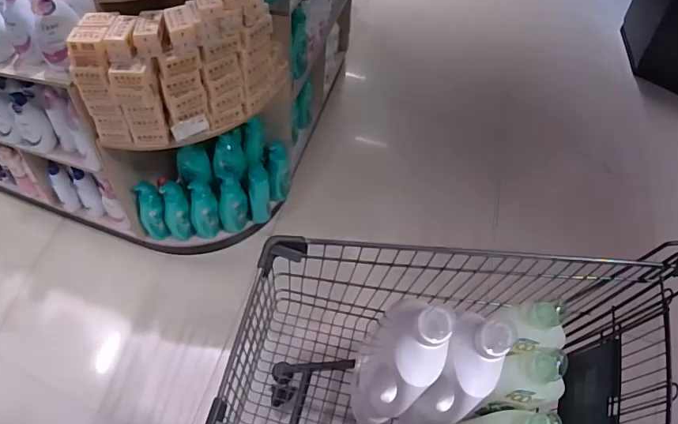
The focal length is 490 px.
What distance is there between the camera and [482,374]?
730mm

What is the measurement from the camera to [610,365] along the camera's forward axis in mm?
762

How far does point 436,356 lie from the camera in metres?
0.736

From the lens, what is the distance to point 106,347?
142.5 centimetres

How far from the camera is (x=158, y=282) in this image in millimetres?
1588

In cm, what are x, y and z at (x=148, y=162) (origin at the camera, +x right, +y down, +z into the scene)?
(-55.8, -14.6, 134.9)

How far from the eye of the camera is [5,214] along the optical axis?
163.6cm

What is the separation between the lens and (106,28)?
0.887 m

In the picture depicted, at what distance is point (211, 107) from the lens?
3.631 ft

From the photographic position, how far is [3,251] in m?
1.547

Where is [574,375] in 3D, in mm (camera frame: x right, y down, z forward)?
(474, 319, 845)
